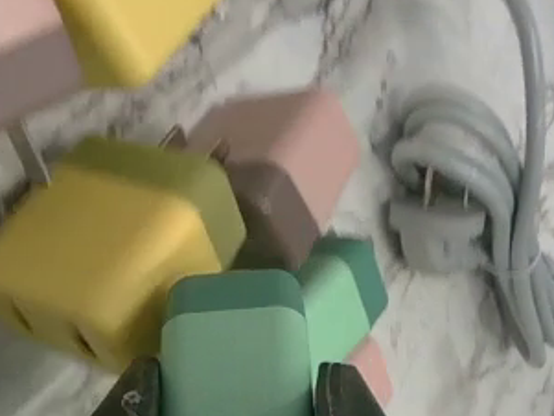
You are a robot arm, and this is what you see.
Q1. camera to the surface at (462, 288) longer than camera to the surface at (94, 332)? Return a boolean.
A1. true

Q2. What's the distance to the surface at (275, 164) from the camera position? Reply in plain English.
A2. I'd estimate 192 mm.

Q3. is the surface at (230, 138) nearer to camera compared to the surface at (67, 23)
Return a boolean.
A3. false

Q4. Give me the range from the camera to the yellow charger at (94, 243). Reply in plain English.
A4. 158 mm from the camera.

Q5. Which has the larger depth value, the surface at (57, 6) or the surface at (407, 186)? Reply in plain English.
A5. I think the surface at (407, 186).

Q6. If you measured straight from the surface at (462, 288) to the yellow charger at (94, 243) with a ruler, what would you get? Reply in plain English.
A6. 233 mm or so.

